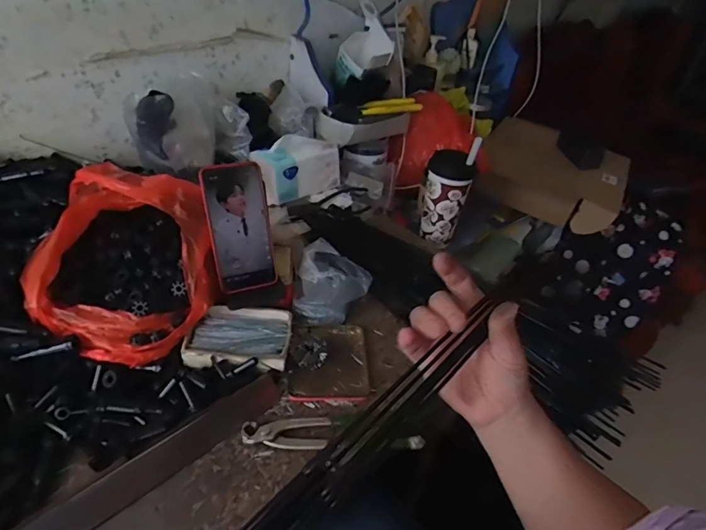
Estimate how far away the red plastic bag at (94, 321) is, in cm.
58.6
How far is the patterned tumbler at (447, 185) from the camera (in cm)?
88.1
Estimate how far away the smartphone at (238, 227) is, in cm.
60.1
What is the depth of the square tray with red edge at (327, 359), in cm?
60.2
